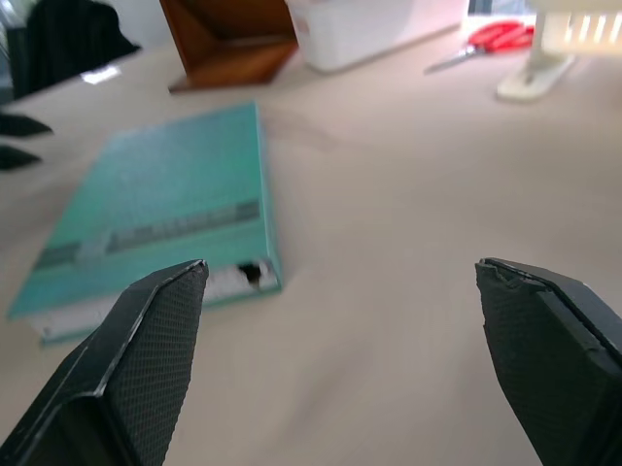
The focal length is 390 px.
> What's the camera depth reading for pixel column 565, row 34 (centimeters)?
28.6
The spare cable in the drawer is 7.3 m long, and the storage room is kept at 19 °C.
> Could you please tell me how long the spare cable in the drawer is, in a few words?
7.3 m long
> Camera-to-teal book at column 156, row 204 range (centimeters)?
26.8
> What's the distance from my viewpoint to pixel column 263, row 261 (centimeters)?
21.1
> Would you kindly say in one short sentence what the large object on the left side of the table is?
It is a teal book.
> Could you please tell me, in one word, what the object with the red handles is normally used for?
Cutting
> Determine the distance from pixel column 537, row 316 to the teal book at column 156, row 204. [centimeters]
24.9
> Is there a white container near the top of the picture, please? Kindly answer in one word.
Yes
